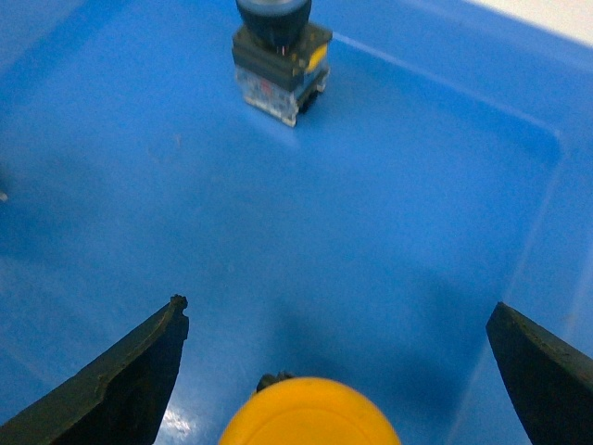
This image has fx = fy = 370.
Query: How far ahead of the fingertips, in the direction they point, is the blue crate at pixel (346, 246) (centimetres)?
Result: Still 6.1 cm.
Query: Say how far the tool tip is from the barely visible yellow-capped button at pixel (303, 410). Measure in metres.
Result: Close to 0.033 m.
